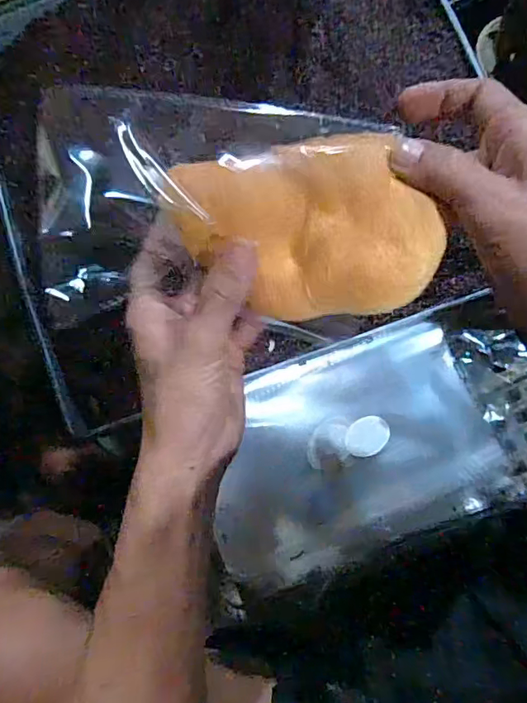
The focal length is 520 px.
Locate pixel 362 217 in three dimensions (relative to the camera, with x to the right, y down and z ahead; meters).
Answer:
(0.047, -0.064, 0.248)

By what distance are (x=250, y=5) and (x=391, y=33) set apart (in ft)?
0.457

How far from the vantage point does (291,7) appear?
0.504 metres

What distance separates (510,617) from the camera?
14.84 inches

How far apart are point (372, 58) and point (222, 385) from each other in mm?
381

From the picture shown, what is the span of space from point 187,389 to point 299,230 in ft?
0.315

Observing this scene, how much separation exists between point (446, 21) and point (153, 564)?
1.755 ft

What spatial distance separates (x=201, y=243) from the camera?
26.5 centimetres

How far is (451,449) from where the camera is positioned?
43.0 cm

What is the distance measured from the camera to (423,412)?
440 mm

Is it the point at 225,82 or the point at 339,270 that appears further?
the point at 225,82

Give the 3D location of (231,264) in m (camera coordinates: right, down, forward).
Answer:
(-0.015, -0.042, 0.251)

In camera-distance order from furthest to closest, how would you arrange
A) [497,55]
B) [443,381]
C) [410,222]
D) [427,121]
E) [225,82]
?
1. [497,55]
2. [225,82]
3. [443,381]
4. [427,121]
5. [410,222]

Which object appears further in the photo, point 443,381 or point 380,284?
point 443,381

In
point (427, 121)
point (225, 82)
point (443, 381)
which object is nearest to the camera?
point (427, 121)

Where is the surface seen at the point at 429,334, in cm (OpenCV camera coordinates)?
(14.1, -1.4, 44.2)

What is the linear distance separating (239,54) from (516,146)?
0.355 metres

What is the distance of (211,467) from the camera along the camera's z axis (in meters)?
0.279

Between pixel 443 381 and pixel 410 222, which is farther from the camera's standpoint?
pixel 443 381

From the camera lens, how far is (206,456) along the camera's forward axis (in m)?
0.273

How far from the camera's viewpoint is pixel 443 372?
439 mm

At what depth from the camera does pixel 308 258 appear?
256 millimetres

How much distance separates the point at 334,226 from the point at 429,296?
23.7 cm
